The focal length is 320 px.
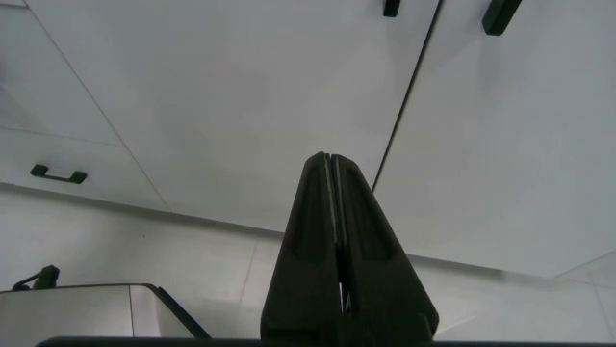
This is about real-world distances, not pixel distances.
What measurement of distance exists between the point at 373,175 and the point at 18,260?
83.0 cm

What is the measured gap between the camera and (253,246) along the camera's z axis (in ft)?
2.48

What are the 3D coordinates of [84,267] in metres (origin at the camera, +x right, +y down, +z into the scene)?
(-0.506, 0.216, 0.719)

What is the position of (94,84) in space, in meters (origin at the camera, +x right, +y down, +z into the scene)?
(-0.259, -0.111, 0.386)

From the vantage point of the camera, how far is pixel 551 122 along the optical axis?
1.104ft

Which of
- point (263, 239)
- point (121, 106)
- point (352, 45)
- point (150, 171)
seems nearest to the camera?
point (352, 45)

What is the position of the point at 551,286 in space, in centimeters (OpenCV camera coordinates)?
(58.1, 26.3, 72.1)

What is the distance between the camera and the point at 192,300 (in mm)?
686

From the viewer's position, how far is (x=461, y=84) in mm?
312

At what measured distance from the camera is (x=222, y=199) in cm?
63.3

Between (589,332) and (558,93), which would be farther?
(589,332)

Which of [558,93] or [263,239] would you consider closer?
[558,93]

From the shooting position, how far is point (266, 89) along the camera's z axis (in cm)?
35.8

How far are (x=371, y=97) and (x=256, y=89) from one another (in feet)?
0.43

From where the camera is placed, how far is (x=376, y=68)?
0.31 m

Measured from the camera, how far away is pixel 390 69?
31.3 cm

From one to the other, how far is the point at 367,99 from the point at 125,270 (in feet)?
2.22

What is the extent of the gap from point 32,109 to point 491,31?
22.86 inches

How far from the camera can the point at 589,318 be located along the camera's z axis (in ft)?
2.26

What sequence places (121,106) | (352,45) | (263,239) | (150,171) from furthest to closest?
(263,239) > (150,171) > (121,106) > (352,45)

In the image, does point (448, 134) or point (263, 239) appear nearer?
point (448, 134)

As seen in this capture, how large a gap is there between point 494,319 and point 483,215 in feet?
1.02

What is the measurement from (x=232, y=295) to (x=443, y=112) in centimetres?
57.7
